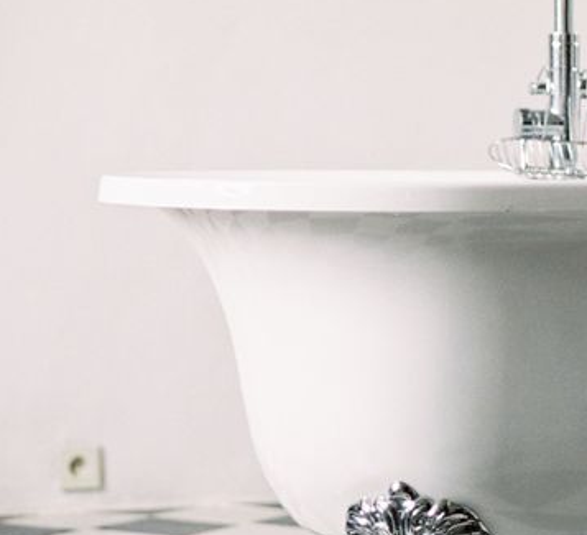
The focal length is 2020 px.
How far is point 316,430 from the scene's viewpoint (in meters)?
2.80

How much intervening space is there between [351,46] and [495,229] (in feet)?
5.90

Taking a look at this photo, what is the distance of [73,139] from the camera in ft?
13.8

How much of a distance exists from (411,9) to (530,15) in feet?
0.86

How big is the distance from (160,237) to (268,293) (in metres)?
1.48

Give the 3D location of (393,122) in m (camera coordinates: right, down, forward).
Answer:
(0.22, -0.31, 4.39)

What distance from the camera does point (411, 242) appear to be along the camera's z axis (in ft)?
8.75

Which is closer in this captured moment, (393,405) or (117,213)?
(393,405)

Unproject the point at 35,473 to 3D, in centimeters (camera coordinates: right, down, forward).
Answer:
(-54, 43, 421)

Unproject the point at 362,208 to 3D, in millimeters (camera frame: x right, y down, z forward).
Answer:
(89, -76, 2604)

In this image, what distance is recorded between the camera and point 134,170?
425cm

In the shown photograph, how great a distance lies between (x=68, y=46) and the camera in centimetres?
421

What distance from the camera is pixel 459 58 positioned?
14.5ft

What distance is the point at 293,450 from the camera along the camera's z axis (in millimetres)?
2847

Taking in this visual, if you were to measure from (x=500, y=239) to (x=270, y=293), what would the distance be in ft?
1.15

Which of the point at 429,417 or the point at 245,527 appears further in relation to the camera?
the point at 245,527

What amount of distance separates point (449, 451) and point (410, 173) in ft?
2.99

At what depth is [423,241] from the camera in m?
2.66

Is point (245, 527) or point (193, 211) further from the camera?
point (245, 527)

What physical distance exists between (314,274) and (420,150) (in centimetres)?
170

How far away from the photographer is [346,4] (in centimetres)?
437
